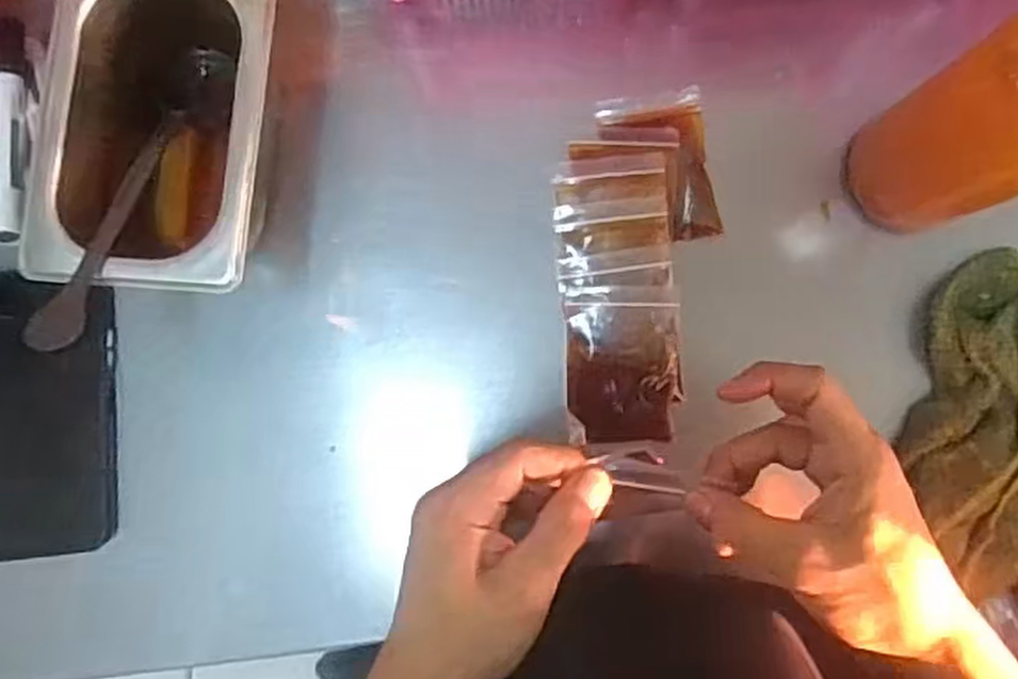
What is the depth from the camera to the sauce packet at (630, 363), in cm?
51.5
